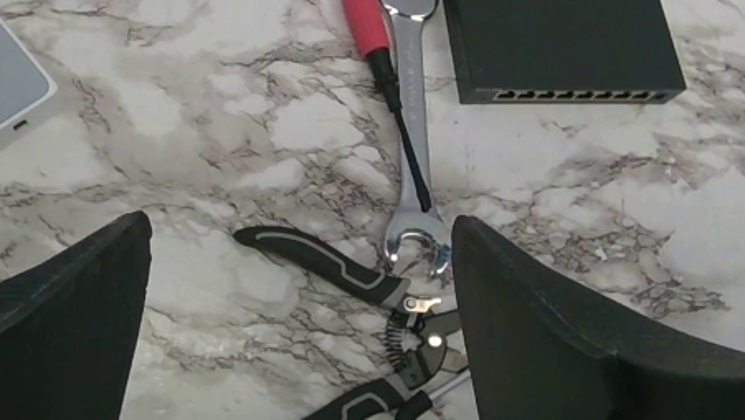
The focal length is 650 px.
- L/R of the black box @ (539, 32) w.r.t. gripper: Right.
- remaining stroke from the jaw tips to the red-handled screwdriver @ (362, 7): 0.269 m.
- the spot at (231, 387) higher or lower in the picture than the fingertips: Lower.
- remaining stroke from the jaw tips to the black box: 0.260 m.
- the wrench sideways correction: Right: 0.063 m.
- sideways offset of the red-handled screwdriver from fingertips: Right: 0.029 m.
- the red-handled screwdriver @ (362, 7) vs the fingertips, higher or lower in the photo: Higher.
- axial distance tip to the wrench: 0.282 m.
